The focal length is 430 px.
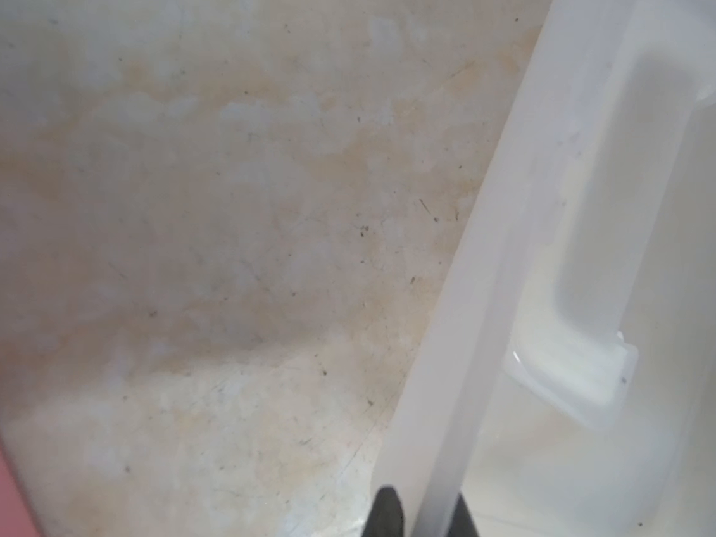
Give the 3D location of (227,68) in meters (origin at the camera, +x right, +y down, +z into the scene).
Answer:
(-0.044, -0.064, 0.150)

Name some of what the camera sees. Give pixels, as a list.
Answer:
- handle (634, 189)

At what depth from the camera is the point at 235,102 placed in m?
0.150

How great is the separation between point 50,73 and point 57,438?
10.9 cm

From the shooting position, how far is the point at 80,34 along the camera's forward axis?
0.146 meters

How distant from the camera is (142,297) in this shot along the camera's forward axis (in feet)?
0.493

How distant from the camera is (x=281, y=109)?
152mm

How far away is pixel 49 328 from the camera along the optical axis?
0.148m

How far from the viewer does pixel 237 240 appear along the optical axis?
152 mm

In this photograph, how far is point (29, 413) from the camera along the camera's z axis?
0.148m

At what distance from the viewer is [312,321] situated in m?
0.155

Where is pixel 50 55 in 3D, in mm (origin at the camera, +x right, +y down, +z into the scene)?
(-97, -64, 145)

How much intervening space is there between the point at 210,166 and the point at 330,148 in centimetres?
4.1

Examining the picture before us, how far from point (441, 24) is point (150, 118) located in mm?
108
